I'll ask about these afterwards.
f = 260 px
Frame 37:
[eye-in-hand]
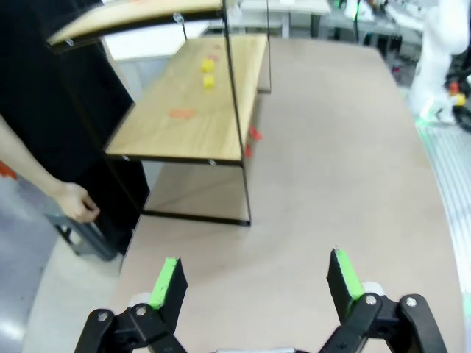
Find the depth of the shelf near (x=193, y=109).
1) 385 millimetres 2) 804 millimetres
1

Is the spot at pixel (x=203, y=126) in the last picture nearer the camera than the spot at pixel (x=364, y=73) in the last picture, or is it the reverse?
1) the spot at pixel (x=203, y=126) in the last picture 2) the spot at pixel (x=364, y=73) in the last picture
1

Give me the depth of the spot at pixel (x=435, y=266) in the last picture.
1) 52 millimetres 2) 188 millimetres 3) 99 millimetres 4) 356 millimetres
4

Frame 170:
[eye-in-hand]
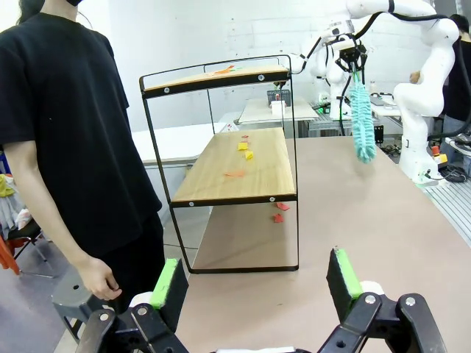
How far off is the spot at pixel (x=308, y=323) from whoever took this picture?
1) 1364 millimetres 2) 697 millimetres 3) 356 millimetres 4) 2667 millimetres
3

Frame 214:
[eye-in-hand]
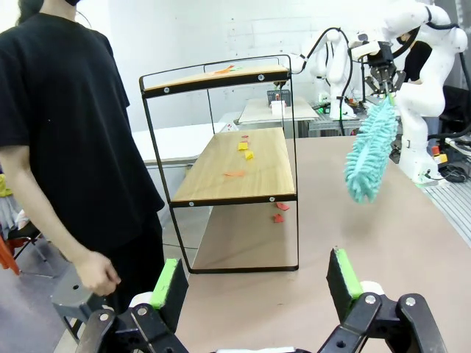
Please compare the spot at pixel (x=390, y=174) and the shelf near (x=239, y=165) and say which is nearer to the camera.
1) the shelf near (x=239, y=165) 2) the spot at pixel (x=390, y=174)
1

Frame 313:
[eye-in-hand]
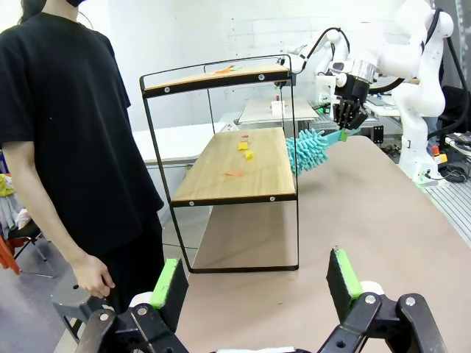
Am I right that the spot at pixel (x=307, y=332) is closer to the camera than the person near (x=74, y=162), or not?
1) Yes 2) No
1

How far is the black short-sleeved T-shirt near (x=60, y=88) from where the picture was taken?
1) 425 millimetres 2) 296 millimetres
1

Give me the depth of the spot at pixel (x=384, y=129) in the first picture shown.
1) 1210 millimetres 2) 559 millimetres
2

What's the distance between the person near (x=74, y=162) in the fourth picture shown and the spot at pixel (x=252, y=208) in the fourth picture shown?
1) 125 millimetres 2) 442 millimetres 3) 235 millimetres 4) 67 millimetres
2

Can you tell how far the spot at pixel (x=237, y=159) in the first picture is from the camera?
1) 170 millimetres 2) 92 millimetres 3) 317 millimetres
3

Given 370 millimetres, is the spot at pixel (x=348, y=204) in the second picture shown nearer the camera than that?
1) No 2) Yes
1

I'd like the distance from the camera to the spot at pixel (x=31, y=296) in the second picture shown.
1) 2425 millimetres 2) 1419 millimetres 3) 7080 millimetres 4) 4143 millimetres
2

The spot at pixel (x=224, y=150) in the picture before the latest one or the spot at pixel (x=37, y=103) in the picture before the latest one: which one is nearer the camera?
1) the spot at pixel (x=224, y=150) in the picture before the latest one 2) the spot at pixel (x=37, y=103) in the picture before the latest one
2

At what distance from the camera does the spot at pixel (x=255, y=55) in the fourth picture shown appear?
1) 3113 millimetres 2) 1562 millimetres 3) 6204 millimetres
1

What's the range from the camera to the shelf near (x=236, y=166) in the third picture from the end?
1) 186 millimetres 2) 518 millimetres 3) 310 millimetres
2

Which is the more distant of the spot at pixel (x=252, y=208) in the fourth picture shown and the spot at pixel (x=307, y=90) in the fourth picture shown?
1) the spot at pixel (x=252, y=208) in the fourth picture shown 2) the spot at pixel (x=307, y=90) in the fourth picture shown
2

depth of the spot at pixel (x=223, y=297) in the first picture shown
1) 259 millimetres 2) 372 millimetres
2

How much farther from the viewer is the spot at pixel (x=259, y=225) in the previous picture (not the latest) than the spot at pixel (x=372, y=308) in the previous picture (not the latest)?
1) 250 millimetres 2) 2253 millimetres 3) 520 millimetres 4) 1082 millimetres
3

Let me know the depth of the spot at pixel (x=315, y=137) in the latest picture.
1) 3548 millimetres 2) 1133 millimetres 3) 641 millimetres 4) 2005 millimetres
3

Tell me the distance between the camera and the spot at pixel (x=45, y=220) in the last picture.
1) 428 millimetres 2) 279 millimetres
1

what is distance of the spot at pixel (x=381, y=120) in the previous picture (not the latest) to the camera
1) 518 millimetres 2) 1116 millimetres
1

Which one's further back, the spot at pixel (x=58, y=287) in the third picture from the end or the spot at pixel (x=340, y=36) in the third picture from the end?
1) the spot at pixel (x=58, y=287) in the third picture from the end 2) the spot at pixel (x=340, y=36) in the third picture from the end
1

